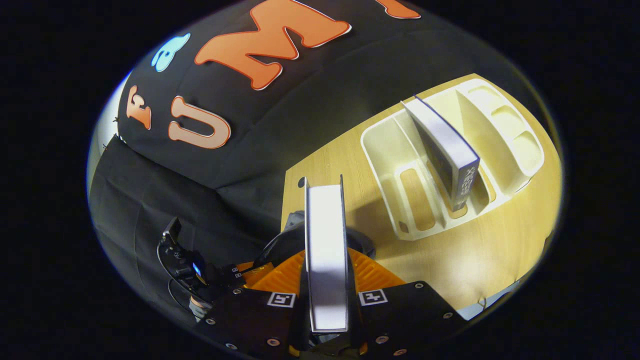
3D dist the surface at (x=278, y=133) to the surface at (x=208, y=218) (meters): 0.741
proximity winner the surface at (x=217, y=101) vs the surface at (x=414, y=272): surface at (x=414, y=272)
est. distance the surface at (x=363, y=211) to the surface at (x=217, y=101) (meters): 0.624
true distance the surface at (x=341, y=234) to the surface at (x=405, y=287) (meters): 0.085
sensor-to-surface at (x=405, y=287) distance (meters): 0.062
